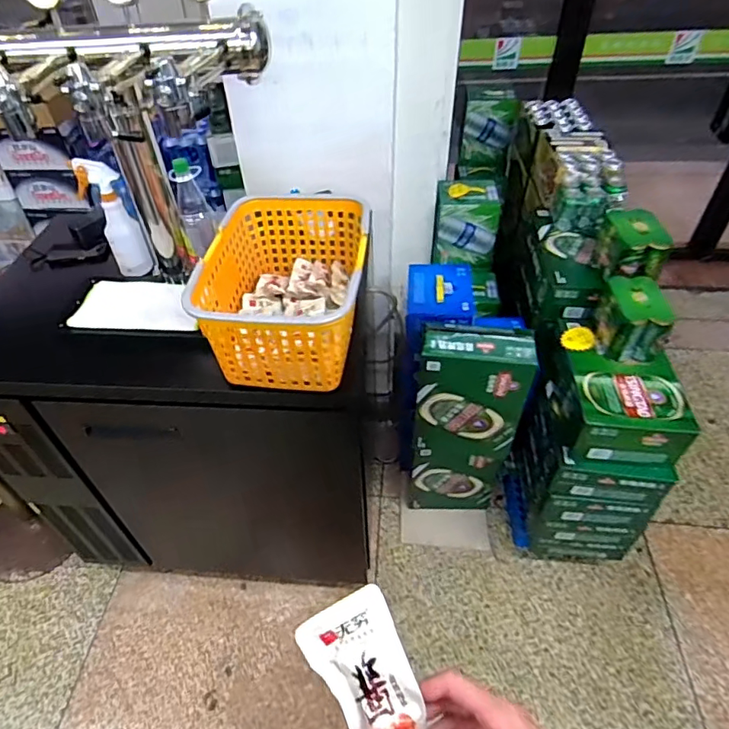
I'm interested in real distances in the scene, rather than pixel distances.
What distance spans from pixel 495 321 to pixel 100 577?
149.9 cm

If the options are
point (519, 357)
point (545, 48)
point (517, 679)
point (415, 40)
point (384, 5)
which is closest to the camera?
point (384, 5)

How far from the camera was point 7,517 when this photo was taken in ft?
5.727

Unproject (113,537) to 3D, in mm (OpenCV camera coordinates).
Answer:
(-728, 495, 1461)

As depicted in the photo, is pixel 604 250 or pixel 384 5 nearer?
pixel 384 5

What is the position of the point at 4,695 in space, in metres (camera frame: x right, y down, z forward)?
(-1.014, 0.924, 1.432)

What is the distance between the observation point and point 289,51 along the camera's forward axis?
1090 millimetres

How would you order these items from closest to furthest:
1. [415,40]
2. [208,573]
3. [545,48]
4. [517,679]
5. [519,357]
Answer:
[519,357]
[415,40]
[517,679]
[208,573]
[545,48]

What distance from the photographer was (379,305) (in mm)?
1586

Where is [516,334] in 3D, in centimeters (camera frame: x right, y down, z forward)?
(35.5, -7.7, 124.1)

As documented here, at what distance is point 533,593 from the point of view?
1.650 metres

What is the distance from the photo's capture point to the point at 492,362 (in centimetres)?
124.1

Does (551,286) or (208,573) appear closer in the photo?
(551,286)

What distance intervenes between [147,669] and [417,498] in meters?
0.967

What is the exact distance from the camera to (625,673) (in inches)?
59.84

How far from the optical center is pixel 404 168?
1611 millimetres

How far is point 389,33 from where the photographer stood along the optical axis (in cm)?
105.1

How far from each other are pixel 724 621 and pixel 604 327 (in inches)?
37.81

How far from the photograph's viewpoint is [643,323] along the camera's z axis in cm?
124.0

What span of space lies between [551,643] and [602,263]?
1073mm

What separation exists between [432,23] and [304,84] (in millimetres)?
453

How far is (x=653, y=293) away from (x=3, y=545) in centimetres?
211.5
